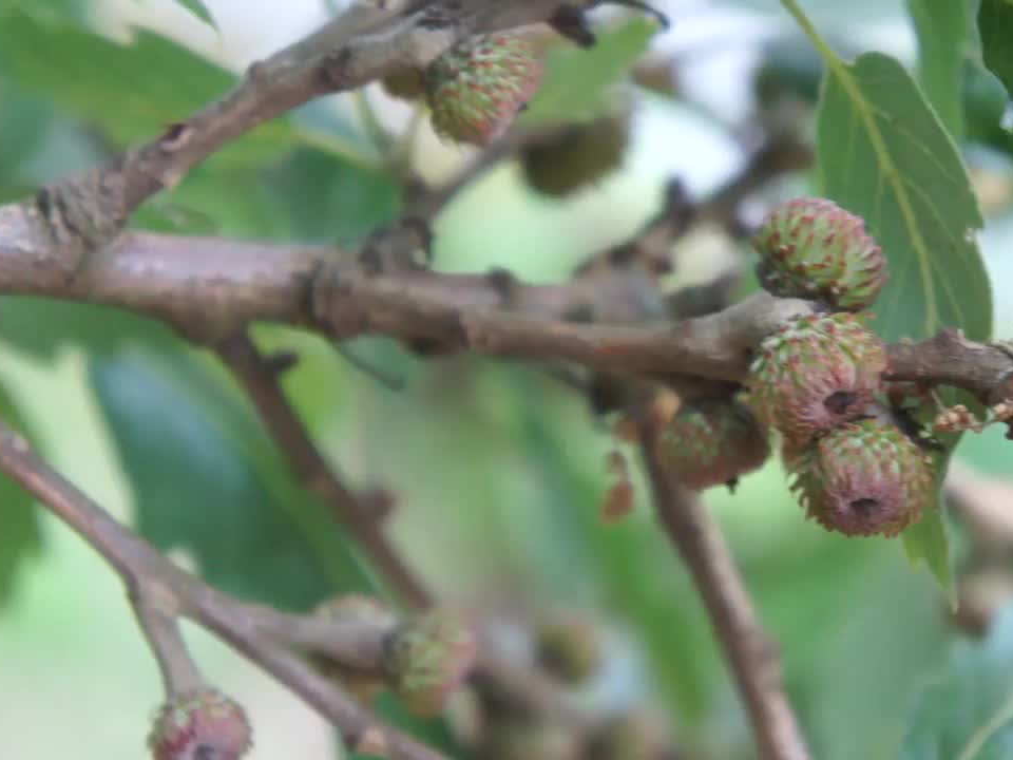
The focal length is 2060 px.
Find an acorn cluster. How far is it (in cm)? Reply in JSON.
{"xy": [815, 387], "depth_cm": 13.9}
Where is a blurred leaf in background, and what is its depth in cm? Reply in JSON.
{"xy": [218, 485], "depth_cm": 22.4}
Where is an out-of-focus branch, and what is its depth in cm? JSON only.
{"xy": [318, 468], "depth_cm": 19.6}
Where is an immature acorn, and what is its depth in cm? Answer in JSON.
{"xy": [864, 479], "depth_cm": 13.9}
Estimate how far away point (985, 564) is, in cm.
27.6
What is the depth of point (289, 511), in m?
0.22
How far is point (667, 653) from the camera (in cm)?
27.8
